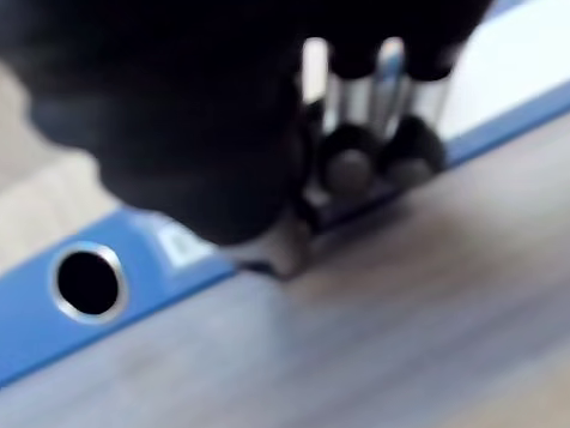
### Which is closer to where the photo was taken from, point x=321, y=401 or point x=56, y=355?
point x=321, y=401

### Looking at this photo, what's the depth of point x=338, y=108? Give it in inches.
4.6

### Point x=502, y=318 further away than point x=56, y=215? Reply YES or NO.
NO

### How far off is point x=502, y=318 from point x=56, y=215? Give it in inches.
15.9

